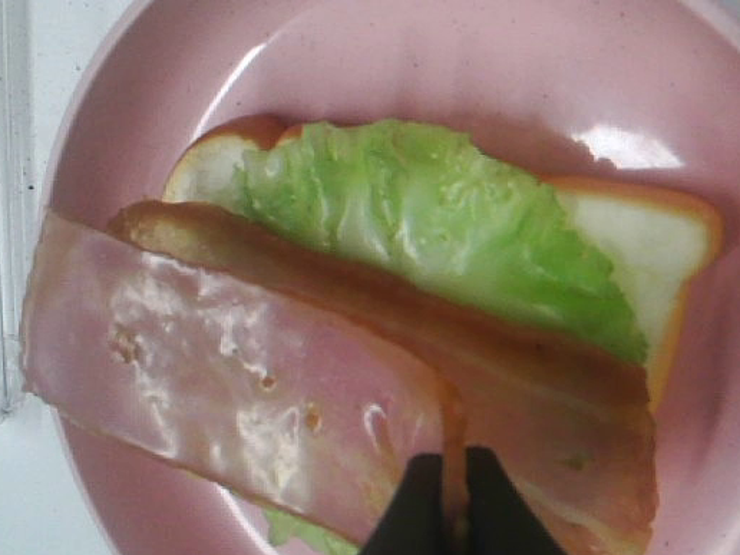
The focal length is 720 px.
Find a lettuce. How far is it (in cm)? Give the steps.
Location: (399, 197)
Endpoints: (274, 147), (610, 275)
Size in the image = √((610 − 274)² + (275 − 147)²) = 360 px
True size ≈ 7.9 cm
Distance from the camera = focal length × true size / size in the image = 720 × 7.9 / 360 = 15.8 cm
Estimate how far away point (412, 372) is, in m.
0.13
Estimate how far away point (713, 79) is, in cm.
13.0
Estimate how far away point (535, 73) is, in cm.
15.4
